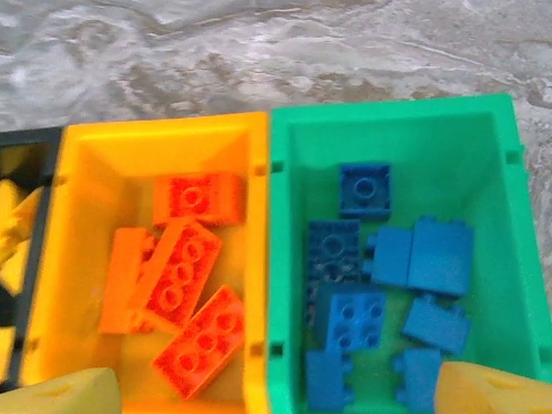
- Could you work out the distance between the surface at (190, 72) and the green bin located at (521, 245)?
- about 0.267 meters
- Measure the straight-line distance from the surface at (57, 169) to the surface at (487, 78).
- about 0.285 meters
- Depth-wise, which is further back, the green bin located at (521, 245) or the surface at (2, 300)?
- the surface at (2, 300)
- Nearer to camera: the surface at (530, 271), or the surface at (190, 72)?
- the surface at (530, 271)
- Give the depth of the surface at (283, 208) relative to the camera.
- about 0.212 meters
